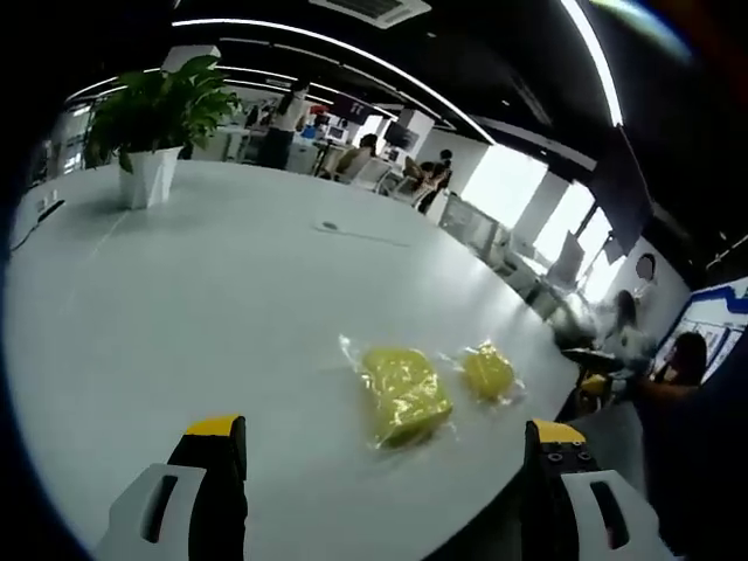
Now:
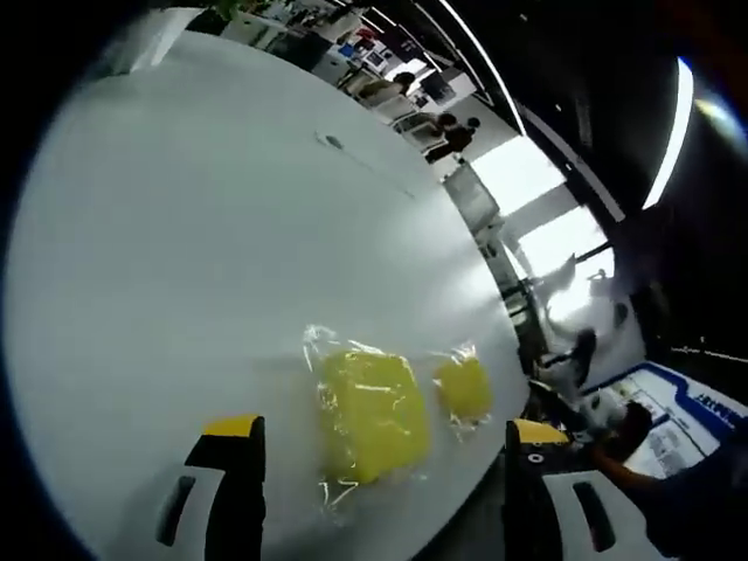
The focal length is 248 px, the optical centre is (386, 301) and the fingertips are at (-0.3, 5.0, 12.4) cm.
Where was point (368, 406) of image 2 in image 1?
[394, 378]
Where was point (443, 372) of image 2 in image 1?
[467, 362]
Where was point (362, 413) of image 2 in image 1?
[391, 382]
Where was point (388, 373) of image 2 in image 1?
[405, 356]
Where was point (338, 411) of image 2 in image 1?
[377, 390]
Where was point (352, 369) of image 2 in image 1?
[378, 357]
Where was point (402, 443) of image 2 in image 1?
[429, 402]
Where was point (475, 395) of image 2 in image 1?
[502, 377]
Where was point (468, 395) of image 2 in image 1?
[495, 378]
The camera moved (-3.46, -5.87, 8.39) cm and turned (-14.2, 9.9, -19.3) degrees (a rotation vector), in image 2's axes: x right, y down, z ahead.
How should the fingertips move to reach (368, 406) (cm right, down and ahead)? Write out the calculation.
Match in image 1: (394, 378)
Lens distortion: small
With the camera's turn undone = (394, 378) rotated by (14.2, -9.9, 19.3) degrees = (337, 307)
Shift in y = 307 − 406 = -99 px
Pixels from centre = 307 − 301 = 6 px
Depth = (focal length × move down − pixels from centre × move ahead) / shift = (248 × (-5.87) − 6 × 8.39) / (-99) = (-1455.76 − 50.34) / (-99) = -1506.1 / (-99) = 15.2 cm
Right of the camera ≈ -1.2 cm
Down from the camera ≈ 6.9 cm
Offset = (right, down, depth) − fingertips = (-1.2, 6.9, 15.2) − (-0.3, 5.0, 12.4) = (-0.9, 1.9, 2.8) cm
Between the fingers? no
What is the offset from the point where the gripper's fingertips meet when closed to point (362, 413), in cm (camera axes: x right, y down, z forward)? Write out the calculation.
Match in image 1: (391, 382)
Lens distortion: small
With the camera's turn undone = (391, 382) rotated by (14.2, -9.9, 19.3) degrees = (333, 310)
Shift in y = 310 − 413 = -103 px
Pixels from centre = 310 − 301 = 9 px
Depth = (focal length × move down − pixels from centre × move ahead) / shift = (248 × (-5.87) − 9 × 8.39) / (-103) = (-1455.76 − 75.51) / (-103) = -1531.27 / (-103) = 14.9 cm
Right of the camera ≈ -1.5 cm
Down from the camera ≈ 7.3 cm
Offset = (right, down, depth) − fingertips = (-1.5, 7.3, 14.9) − (-0.3, 5.0, 12.4) = (-1.2, 2.3, 2.5) cm
Between the fingers? no
